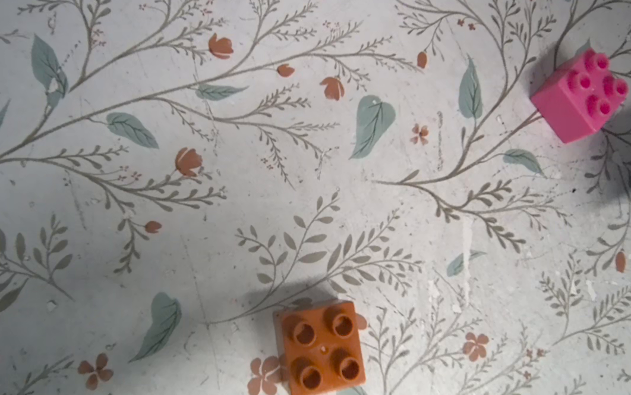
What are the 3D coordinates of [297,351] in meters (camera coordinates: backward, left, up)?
(-0.154, 0.007, -0.057)

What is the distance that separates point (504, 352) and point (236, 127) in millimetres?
166

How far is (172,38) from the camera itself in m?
0.182

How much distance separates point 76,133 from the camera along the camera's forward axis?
0.163 metres

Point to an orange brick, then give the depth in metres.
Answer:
(319, 348), 0.157 metres

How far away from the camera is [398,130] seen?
0.205 meters

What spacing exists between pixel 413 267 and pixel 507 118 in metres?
0.095

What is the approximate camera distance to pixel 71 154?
16.1cm

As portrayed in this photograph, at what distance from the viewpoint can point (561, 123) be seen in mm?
226

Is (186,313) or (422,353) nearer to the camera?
(186,313)

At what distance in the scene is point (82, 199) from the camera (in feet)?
0.523

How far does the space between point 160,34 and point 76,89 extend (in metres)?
0.043

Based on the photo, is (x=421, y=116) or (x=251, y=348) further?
(x=421, y=116)

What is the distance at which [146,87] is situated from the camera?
0.175 m

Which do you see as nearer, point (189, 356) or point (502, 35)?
point (189, 356)

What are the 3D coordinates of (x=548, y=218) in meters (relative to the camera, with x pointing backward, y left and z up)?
(-0.221, -0.124, -0.011)

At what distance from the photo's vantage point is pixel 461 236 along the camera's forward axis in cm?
20.5

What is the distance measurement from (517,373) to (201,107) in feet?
0.638
